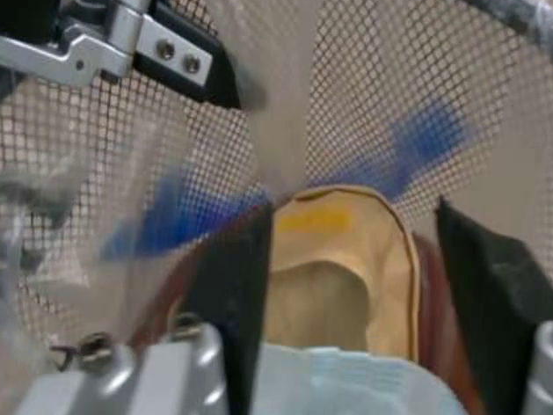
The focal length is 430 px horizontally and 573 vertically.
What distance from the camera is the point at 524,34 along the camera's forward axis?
12.8 centimetres

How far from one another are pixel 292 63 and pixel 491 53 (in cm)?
7.7

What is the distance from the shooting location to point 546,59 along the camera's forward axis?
12.7 cm

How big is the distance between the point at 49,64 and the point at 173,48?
4.2 centimetres

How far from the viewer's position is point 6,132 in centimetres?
15.9

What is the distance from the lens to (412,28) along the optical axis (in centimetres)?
15.6

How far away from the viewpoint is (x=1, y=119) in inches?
6.20

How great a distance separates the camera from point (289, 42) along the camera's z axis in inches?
6.90

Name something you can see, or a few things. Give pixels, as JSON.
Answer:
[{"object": "brown paper bag", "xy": [341, 275]}]

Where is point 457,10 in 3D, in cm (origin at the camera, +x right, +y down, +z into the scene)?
(6.2, -5.0, 14.2)

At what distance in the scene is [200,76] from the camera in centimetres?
17.1

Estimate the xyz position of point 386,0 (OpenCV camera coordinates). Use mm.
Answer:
(40, -56, 155)

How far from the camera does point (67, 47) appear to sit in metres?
0.141
